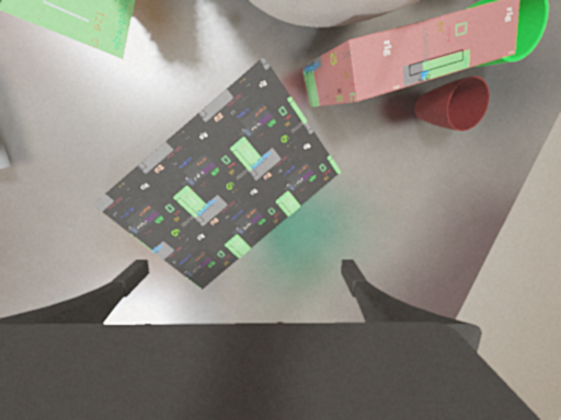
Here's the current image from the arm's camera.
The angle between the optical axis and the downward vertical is 24 deg.
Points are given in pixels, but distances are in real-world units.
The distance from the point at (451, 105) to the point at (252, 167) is 24.5 cm.
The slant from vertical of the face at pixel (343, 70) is 0 deg.
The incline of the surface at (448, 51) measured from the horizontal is 0 deg.
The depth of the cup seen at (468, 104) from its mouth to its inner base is 4.8 cm.
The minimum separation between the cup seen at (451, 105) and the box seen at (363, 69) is 1.2 cm.
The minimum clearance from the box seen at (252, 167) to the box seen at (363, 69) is 1.7 cm.
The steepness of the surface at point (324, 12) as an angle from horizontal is 84 deg.
